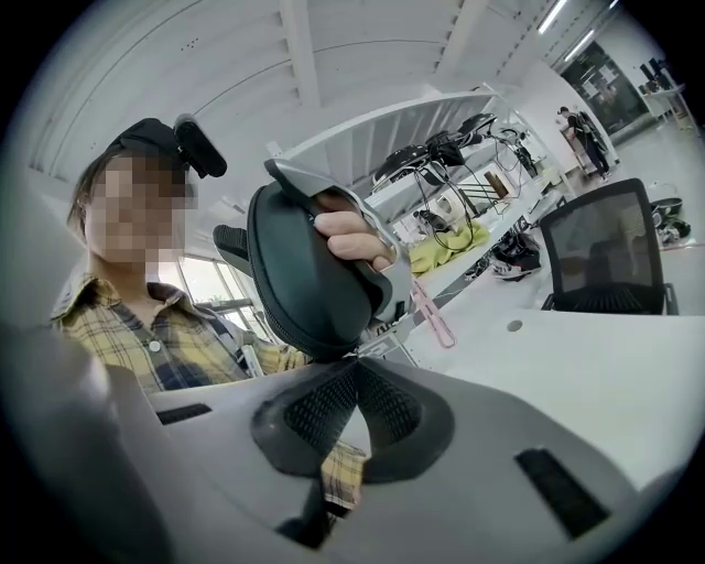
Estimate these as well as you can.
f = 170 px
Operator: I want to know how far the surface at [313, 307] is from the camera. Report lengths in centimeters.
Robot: Approximately 7.9 cm.
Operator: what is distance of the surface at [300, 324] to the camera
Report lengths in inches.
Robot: Maybe 3.0 in.
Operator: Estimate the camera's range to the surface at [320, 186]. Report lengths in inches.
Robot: Close to 4.0 in.
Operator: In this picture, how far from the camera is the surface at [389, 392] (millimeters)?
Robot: Looks like 63 mm.
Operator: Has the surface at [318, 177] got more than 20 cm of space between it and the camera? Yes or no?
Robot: no
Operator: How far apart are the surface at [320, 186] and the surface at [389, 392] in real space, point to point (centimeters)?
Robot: Around 12.3 cm.
